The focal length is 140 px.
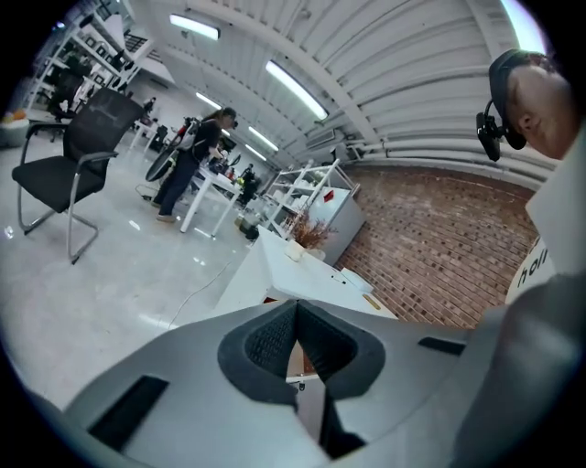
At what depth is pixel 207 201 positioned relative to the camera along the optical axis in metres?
3.191

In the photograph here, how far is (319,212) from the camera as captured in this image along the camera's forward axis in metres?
1.753

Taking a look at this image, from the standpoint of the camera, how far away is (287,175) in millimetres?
3834

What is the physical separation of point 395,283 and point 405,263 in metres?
0.237

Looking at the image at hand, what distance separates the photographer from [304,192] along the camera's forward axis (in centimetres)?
250.1

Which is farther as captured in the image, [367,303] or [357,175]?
[357,175]

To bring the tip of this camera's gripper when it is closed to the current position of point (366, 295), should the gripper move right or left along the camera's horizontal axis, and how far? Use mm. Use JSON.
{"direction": "right", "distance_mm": 533}

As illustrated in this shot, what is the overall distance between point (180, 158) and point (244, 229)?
75.13 inches

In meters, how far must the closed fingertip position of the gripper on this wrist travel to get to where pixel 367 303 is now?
0.909

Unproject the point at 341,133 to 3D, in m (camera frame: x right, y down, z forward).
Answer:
(0.914, -1.915, 2.323)

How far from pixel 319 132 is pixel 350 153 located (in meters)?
1.071

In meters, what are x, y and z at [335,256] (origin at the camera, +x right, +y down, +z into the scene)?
(0.537, 0.338, 1.799)

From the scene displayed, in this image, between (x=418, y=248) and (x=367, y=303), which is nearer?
(x=367, y=303)

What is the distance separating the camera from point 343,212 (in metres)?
1.582

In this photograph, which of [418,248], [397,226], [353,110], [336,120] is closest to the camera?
[418,248]

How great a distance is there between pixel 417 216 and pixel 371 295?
3.491 feet

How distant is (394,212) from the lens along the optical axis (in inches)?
61.72

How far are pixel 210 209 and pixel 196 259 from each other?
77.14 inches

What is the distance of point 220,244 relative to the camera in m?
1.847

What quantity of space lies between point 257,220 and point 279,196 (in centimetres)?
77.9

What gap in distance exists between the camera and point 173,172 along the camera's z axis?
1216 millimetres

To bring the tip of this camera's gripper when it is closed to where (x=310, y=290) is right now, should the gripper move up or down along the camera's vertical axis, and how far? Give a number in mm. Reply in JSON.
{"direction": "down", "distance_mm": 157}

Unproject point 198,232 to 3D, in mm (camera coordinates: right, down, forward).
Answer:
(-1347, 20, 1700)

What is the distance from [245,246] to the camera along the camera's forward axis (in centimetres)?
240.8

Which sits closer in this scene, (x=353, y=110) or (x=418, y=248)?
(x=418, y=248)

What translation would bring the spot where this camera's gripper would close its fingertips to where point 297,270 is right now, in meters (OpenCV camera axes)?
(0.000, 0.114, 0.471)

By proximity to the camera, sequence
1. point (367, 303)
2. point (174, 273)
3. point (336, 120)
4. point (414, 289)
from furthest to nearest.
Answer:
1. point (336, 120)
2. point (414, 289)
3. point (174, 273)
4. point (367, 303)
